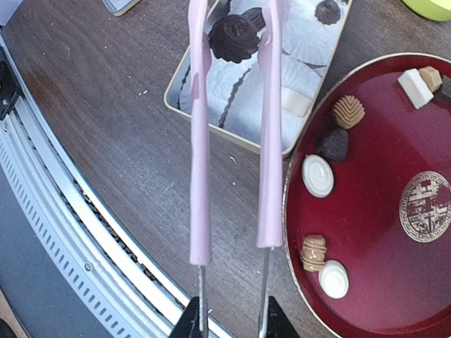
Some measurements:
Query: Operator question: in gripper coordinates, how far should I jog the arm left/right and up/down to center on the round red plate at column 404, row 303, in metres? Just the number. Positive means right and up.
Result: [0.181, -0.120]
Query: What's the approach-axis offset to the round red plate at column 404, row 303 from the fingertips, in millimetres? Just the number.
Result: 65
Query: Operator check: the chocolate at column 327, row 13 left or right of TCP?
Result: right
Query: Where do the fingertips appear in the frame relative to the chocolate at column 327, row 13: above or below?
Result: below
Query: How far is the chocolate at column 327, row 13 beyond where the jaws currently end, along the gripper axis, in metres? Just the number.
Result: 0.199
